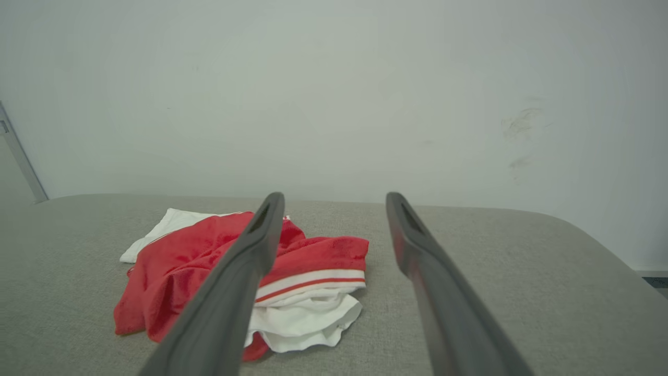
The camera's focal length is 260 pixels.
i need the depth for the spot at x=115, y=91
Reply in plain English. The z-distance from the camera to the spot at x=115, y=91 is 655 millimetres.
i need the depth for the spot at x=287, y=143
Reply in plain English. The z-distance from the camera to the spot at x=287, y=143 is 644 millimetres.
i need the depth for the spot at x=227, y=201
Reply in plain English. The z-distance from the camera to the spot at x=227, y=201 is 494 millimetres.
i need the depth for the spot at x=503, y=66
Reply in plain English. The z-distance from the camera to the spot at x=503, y=66 is 510 millimetres.
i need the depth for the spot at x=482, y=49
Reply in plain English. The z-distance from the camera to the spot at x=482, y=49 is 505 millimetres.
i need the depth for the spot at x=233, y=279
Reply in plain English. The z-distance from the camera to the spot at x=233, y=279 is 71 millimetres.
